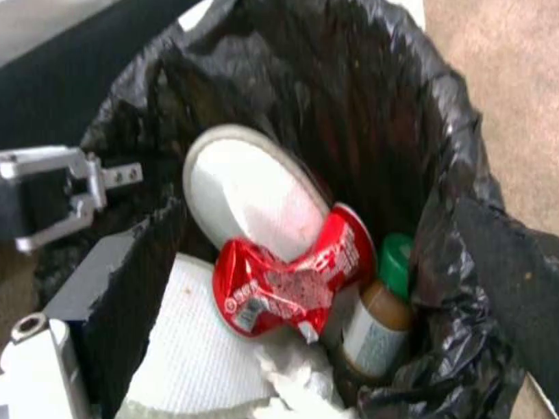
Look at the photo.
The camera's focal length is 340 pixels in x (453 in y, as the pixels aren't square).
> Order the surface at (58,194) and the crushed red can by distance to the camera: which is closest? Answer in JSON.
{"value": "surface at (58,194)"}
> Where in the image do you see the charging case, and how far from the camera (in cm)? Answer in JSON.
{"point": null, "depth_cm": null}
